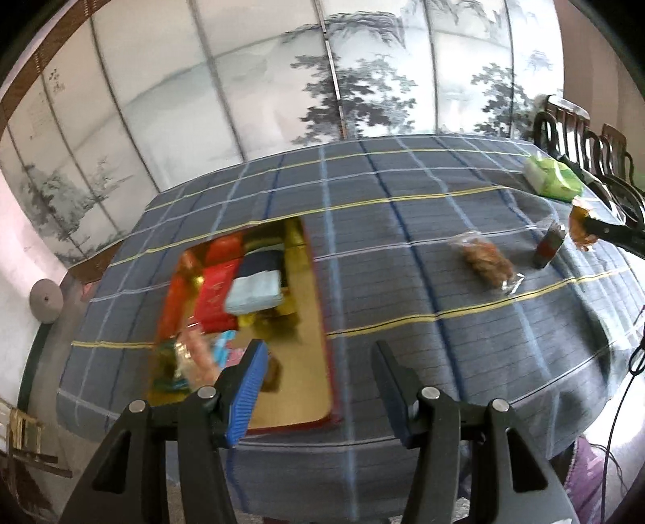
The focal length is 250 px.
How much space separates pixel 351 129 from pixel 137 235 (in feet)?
3.087

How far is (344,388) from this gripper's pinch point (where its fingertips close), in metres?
0.097

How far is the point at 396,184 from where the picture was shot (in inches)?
15.80

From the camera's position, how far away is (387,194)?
38.6 cm

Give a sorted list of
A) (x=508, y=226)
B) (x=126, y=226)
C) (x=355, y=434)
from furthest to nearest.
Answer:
(x=126, y=226), (x=508, y=226), (x=355, y=434)

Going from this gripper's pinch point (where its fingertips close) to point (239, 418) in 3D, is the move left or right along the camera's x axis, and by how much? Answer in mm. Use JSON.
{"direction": "left", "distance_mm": 26}

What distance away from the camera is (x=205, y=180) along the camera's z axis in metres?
0.615

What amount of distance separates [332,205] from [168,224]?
383mm

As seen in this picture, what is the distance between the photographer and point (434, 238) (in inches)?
11.76

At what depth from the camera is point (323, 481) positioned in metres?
0.148

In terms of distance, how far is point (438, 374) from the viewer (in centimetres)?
18.7

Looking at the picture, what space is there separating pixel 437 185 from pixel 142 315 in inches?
21.28

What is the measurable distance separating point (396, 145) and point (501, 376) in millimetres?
559

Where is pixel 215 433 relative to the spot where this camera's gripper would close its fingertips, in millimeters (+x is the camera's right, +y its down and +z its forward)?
(-30, 11, -72)

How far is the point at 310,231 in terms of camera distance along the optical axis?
1.162 ft

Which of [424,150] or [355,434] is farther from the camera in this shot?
[424,150]

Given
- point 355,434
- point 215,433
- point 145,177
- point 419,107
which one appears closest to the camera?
point 215,433

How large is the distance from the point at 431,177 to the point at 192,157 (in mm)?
1085

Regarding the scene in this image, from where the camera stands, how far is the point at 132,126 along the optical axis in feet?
2.487

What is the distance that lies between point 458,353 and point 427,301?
0.066 meters

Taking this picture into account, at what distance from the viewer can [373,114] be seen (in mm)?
909

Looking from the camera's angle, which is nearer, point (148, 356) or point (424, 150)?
point (148, 356)

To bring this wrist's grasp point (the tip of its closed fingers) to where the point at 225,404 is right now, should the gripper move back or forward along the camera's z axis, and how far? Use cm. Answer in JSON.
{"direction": "back", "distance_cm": 6.2}

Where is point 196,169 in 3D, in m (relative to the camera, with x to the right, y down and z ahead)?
(-0.608, -0.545, 1.037)

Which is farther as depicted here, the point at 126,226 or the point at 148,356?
the point at 126,226

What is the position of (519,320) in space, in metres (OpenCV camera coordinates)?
(0.215, 0.045, 0.198)

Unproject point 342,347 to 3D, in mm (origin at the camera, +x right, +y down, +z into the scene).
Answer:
(22, 66, 228)
